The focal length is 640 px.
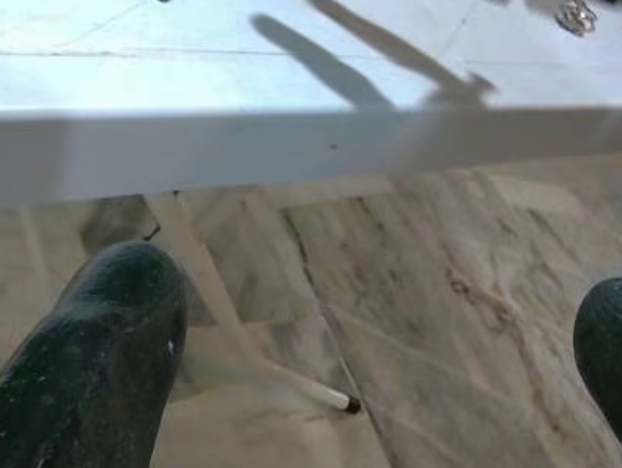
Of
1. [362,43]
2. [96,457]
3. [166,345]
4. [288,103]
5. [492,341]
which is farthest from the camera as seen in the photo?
[492,341]

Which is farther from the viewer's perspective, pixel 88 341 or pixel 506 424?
pixel 506 424

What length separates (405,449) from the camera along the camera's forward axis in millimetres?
996

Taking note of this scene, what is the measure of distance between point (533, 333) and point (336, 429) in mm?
511

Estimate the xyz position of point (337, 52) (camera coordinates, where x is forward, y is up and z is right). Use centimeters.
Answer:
(27.7, 7.8, 1.2)

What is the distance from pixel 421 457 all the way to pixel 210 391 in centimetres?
35.3

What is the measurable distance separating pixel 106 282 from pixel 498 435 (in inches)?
43.61

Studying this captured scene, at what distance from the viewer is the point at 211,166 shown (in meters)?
0.233

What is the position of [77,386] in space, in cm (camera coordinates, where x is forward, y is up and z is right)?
(6.5, -1.5, -2.3)

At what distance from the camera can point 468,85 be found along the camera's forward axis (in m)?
0.296

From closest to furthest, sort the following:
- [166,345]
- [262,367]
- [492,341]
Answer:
[166,345], [262,367], [492,341]

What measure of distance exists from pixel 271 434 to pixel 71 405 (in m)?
0.915

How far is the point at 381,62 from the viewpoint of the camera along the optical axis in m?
0.284

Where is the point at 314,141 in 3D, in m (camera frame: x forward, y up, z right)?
(0.246, 0.035, 0.002)

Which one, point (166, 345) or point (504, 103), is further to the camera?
point (504, 103)

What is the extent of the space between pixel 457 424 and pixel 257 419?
1.161 ft

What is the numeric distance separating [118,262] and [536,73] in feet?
0.949

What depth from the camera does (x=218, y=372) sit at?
96.0 cm

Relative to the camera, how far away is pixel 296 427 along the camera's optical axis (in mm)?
951

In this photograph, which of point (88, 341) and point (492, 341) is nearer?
point (88, 341)

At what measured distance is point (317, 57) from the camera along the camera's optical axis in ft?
0.882

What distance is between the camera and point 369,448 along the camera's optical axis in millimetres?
975

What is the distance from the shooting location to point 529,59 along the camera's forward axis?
33.6 cm
